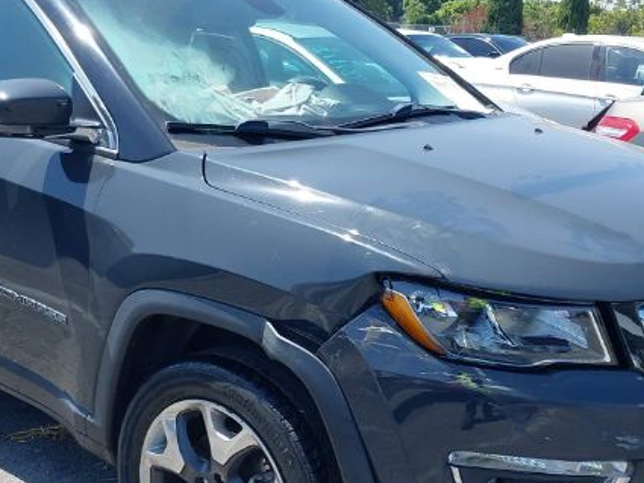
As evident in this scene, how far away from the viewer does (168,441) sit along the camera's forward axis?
9.79 feet

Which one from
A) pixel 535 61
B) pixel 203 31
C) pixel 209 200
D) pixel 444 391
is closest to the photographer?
pixel 444 391

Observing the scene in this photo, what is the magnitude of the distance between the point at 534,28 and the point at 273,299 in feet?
162

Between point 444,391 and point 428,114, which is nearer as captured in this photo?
point 444,391

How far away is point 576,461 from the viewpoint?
2.38 metres

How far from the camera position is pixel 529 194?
112 inches

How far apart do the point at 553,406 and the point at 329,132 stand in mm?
1267

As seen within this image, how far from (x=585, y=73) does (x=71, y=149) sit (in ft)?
30.6

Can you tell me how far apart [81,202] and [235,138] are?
1.62 ft

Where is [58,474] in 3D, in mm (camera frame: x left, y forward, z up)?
(988, 3918, -873)

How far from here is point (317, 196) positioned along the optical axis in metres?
2.73

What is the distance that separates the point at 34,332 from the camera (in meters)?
3.36

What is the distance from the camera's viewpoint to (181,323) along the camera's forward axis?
3001 millimetres

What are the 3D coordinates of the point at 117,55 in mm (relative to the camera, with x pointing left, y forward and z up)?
(626, 3269, 569)

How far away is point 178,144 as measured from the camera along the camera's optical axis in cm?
306

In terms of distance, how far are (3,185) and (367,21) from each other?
5.69 ft

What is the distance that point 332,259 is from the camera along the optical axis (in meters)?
2.57

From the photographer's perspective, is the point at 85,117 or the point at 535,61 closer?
the point at 85,117

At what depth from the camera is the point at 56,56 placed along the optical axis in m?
3.35

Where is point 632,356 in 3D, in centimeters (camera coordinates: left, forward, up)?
(-71, 246, -27)

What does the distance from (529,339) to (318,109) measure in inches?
53.4

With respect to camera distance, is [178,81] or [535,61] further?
[535,61]

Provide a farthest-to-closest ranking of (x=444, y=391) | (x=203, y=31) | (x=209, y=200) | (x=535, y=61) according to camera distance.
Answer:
1. (x=535, y=61)
2. (x=203, y=31)
3. (x=209, y=200)
4. (x=444, y=391)
